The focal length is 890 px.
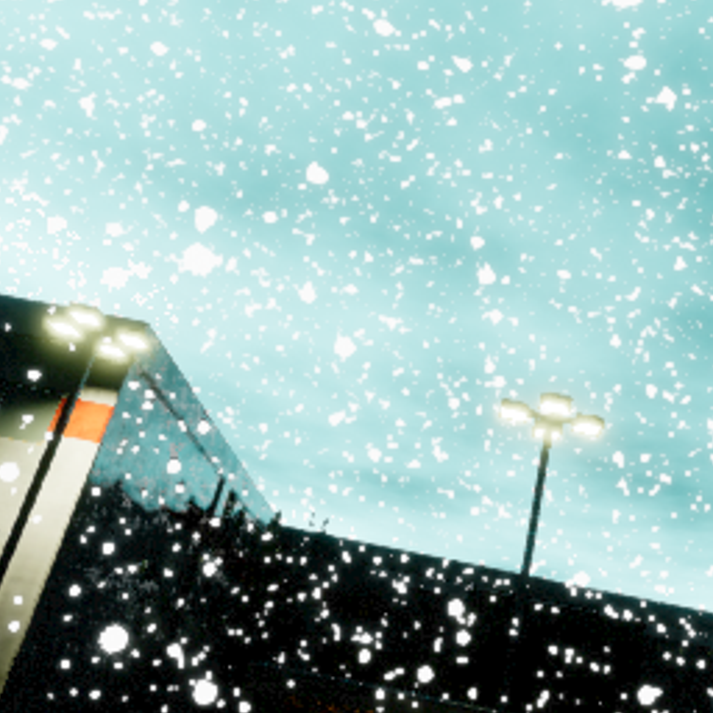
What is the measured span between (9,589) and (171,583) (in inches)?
383

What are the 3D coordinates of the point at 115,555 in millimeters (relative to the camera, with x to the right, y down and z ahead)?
(-6577, 5662, 26335)

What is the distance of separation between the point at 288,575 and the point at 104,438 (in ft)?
72.3

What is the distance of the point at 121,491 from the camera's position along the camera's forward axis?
25839 millimetres

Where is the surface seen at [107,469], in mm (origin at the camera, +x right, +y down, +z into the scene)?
(-6386, 3020, 24690)

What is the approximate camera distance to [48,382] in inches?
964

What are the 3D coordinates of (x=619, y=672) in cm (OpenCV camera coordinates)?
(929, 1104, 3015)

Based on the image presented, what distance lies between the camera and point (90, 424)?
23.6 metres

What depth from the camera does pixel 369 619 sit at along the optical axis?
1672 inches

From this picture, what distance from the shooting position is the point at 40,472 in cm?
2141

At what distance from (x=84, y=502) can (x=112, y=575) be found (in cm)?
403

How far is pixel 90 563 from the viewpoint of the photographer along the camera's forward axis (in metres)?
24.8

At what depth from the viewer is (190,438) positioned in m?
30.4

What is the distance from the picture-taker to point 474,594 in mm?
31788

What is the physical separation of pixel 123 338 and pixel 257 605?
23.7 metres

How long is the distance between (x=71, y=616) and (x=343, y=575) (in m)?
22.2

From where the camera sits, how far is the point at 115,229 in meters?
9.95
